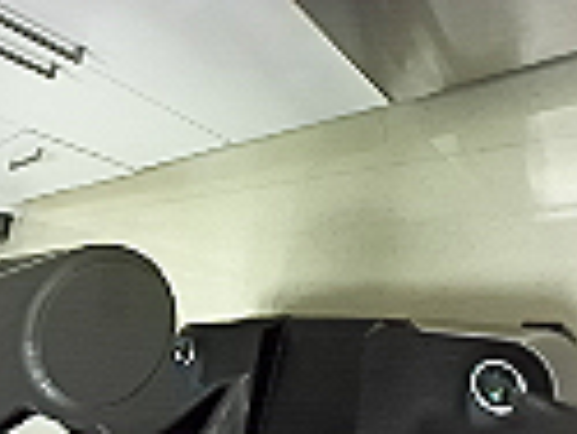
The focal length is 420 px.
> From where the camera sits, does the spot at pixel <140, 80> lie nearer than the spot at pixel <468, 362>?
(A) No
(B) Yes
A
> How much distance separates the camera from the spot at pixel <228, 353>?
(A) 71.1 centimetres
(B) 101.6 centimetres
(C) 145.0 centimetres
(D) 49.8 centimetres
A
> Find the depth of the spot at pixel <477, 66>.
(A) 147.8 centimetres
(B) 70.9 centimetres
B
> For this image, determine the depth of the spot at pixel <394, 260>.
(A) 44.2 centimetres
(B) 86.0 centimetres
B
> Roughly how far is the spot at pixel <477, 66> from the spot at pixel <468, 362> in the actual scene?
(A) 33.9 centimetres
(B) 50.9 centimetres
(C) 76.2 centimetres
B
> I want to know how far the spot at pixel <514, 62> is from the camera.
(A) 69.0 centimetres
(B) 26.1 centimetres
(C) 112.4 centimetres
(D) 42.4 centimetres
A
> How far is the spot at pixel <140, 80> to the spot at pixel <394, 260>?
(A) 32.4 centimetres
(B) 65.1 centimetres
B
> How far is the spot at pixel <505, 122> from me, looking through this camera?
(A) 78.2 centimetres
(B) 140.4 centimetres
A
